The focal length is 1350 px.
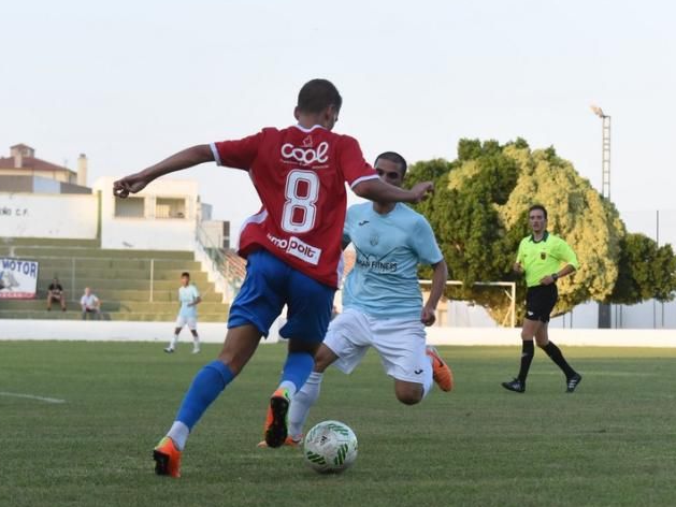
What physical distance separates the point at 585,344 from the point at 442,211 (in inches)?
489

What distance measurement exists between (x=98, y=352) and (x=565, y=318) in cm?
3453

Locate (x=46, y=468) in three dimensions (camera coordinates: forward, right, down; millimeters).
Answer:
(7459, -1624, 1201)

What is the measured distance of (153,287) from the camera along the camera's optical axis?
51.7 meters

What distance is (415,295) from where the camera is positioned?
33.3ft

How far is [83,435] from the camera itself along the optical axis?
969 cm

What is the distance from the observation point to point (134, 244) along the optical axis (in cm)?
6235

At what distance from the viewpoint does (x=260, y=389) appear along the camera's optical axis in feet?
55.4

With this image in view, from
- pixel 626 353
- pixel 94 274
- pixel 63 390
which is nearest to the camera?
pixel 63 390

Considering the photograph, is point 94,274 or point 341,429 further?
point 94,274

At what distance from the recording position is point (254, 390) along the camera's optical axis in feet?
54.5

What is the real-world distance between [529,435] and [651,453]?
154cm

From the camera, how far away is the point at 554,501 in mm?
6019

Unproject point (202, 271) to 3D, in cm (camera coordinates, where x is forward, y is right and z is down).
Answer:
(5501, -553, 72)

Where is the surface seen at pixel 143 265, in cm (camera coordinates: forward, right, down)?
(5550, -803, 51)

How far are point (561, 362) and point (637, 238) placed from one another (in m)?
43.3

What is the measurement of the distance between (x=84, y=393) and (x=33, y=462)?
7.75 m

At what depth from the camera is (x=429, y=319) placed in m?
9.32

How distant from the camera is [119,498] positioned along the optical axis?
617 centimetres

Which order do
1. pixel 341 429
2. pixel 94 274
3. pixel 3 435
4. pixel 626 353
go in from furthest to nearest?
pixel 94 274, pixel 626 353, pixel 3 435, pixel 341 429

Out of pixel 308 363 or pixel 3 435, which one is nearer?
pixel 308 363

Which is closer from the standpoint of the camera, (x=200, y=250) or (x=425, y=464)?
(x=425, y=464)

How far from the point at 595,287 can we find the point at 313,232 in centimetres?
4986
